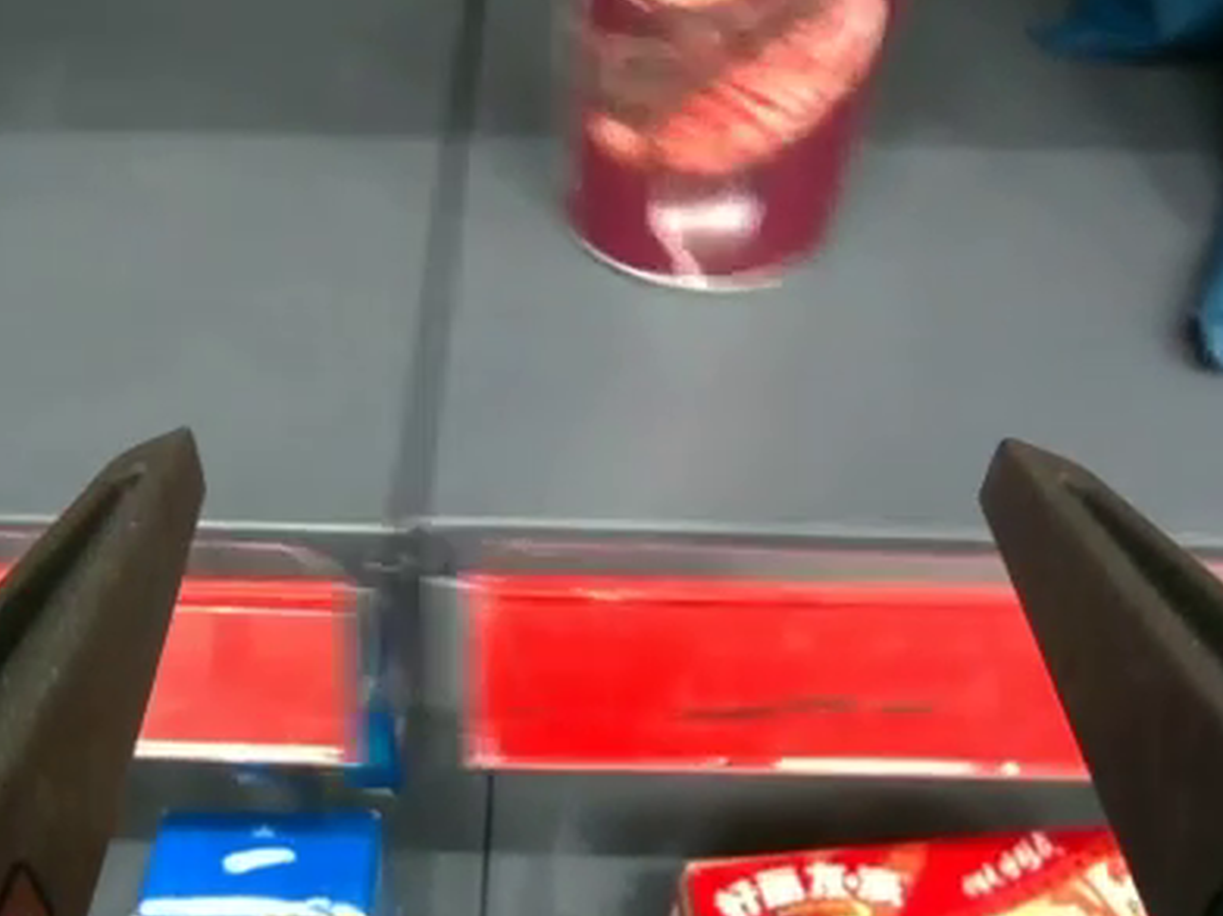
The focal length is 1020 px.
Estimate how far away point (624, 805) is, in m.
0.61
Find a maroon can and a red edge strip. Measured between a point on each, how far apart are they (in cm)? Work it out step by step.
Maroon can: pixel (730, 26), depth ≈ 20.1 cm
Red edge strip: pixel (639, 673), depth ≈ 20.1 cm
Offset across the image ≈ 12.9 cm
Depth offset = 20.1 - 20.1 = 0.0 cm
Distance = sqrt(offset across the image^2 + depth offset^2) = sqrt(12.9^2 + 0.0^2) = 12.9 cm
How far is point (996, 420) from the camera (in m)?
0.22
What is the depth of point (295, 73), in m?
0.31
